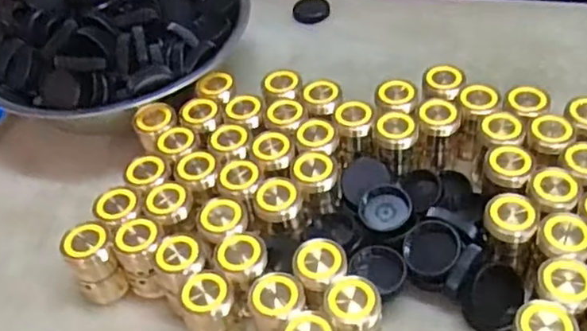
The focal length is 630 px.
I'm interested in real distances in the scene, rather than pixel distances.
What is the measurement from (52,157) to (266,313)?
31.7cm

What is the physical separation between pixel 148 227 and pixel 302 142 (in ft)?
0.478

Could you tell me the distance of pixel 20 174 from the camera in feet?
2.026

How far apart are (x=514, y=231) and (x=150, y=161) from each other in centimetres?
29.9

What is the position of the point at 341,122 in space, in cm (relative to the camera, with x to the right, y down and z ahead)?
(4.3, -3.8, 55.0)

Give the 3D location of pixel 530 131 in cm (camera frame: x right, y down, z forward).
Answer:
(19.5, -2.8, 51.2)

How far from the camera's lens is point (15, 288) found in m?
0.534

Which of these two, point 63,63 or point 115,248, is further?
point 63,63

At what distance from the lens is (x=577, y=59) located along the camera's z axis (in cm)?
64.0

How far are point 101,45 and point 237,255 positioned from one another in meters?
0.241

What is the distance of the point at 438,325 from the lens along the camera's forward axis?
469 mm

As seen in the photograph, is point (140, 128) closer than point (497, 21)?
Yes

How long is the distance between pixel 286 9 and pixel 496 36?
0.828ft

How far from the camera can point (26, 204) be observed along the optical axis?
1.934 ft

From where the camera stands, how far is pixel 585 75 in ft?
2.041

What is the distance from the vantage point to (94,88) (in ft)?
1.868

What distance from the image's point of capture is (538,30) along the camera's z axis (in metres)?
0.675

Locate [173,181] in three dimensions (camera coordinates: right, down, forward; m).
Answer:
(-0.100, 0.014, 0.525)

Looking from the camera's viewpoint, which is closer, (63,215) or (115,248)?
(115,248)

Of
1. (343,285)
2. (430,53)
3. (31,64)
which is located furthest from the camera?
(430,53)

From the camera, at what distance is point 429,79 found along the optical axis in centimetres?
56.7

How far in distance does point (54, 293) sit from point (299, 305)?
220 mm

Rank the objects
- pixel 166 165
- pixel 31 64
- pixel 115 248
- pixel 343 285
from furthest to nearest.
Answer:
pixel 31 64 → pixel 166 165 → pixel 115 248 → pixel 343 285
